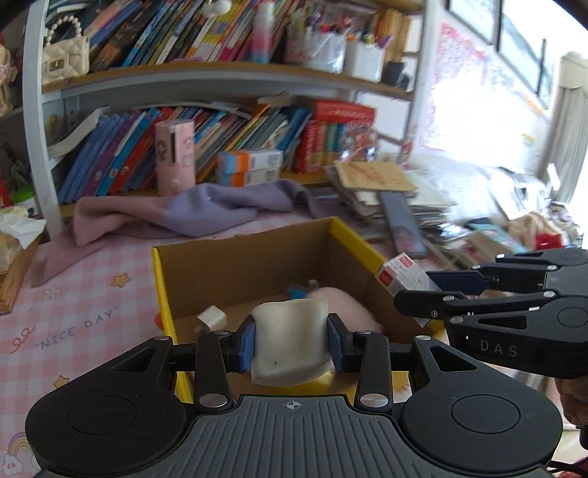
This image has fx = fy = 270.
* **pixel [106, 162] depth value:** 494 millimetres
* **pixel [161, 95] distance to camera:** 583 millimetres
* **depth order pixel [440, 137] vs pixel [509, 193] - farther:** pixel [509, 193]
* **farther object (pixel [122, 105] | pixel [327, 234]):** pixel [122, 105]
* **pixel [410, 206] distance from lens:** 570 millimetres
